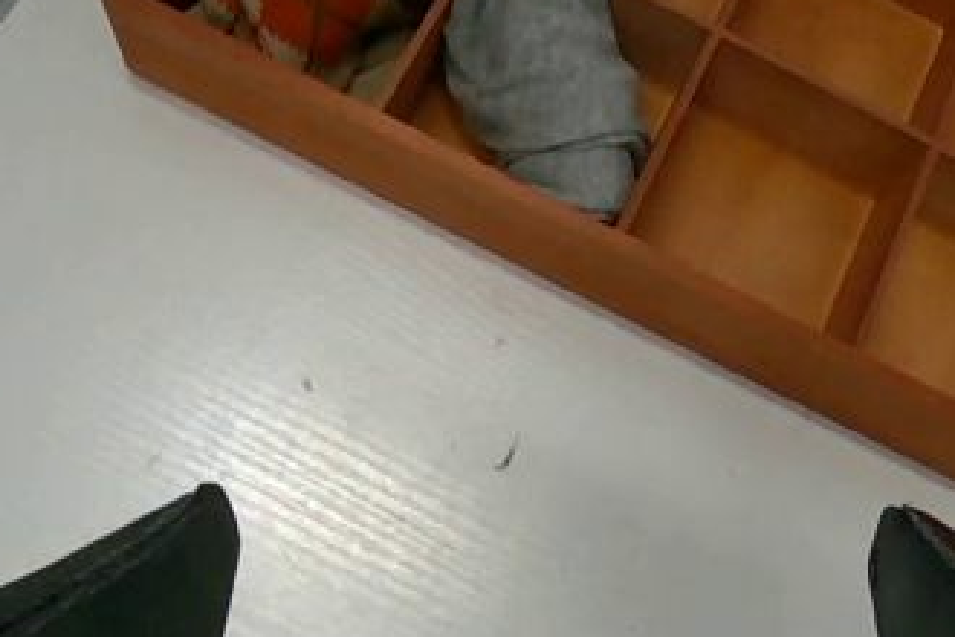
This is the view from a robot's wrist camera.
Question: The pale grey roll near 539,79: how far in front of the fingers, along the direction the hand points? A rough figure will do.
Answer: 0.22 metres

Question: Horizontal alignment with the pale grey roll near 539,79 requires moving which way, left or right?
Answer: Left

